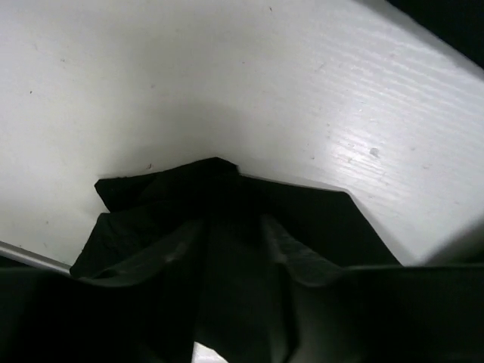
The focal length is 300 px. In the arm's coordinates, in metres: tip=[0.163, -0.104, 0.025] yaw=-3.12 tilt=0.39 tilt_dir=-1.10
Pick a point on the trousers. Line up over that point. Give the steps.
Trousers: pixel (215, 188)
Spot straight below the gripper: (234, 211)
Error right in the image: about -0.011 m
Error up in the image: about 0.012 m
Image right, in the arm's axes = (cos(yaw), sin(yaw)) = (cos(-3.12), sin(-3.12)) = (-1.000, -0.022)
Image up, in the arm's axes = (-sin(yaw), cos(yaw)) = (0.022, -1.000)
Move = error right * image right + error up * image up = -0.011 * (-1.000, -0.022) + 0.012 * (0.022, -1.000) = (0.011, -0.012) m
New position = tip + move = (0.163, -0.104) + (0.011, -0.012) = (0.174, -0.116) m
Distance to move = sqrt(0.011^2 + (-0.012)^2) = 0.016 m
Already lined up (within 0.02 m)? 0.016 < 0.02, so yes
